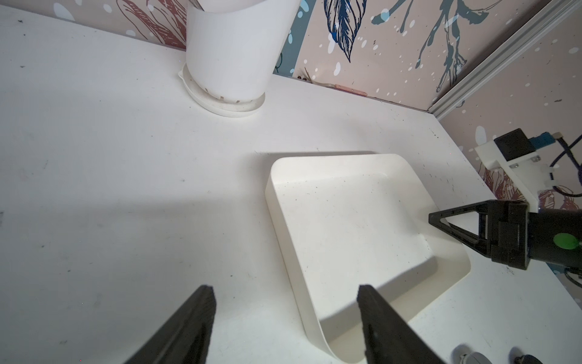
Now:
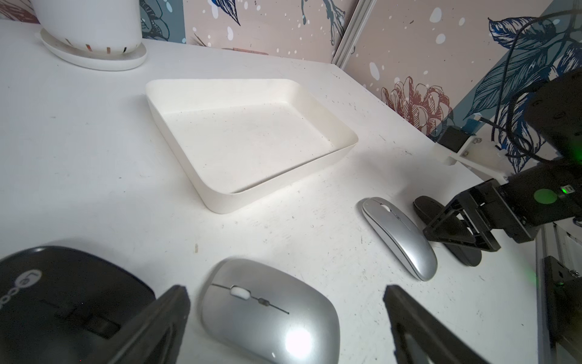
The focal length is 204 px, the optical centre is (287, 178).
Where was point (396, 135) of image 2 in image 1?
hidden
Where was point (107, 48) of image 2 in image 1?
[237, 101]
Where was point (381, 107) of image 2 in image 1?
[479, 188]
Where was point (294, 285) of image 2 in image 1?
out of view
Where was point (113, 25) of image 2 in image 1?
[251, 82]
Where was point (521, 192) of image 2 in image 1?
moved
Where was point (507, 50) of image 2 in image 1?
out of view
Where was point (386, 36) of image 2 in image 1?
[513, 104]
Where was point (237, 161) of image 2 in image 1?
[336, 266]
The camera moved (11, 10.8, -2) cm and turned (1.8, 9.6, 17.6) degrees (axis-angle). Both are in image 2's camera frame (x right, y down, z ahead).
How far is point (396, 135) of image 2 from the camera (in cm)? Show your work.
In image 1: hidden, so can't triangulate
Depth by eye ≈ 53.0 cm
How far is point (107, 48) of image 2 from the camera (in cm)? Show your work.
In image 1: (237, 101)
Lens distortion: small, but non-square pixels can throw off triangulation
Depth by eye ≈ 27.9 cm
